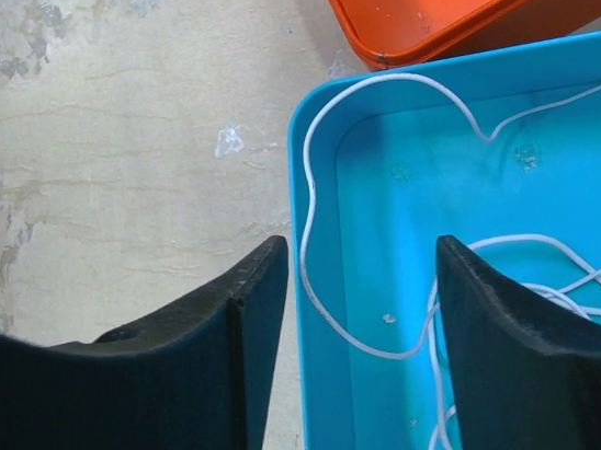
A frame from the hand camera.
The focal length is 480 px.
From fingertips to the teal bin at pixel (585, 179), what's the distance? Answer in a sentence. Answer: From the end effector fingertips to the teal bin at pixel (585, 179) it is 10.6 cm.
